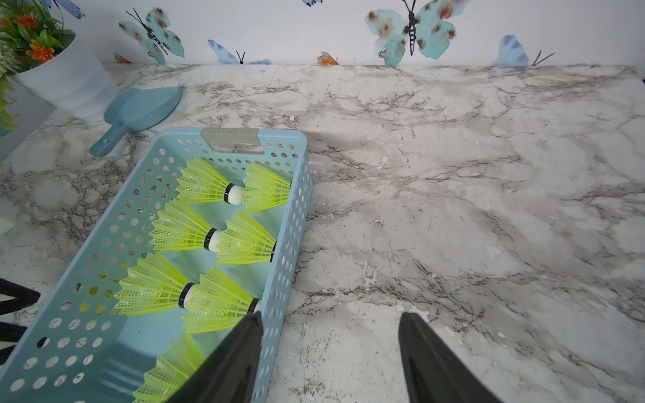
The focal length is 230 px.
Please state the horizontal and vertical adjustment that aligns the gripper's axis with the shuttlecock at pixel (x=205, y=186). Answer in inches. left by 6.3; down by 1.2
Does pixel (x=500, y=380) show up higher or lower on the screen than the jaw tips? lower
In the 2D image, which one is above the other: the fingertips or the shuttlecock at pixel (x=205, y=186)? the shuttlecock at pixel (x=205, y=186)
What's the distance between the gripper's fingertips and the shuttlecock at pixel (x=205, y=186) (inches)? 10.4
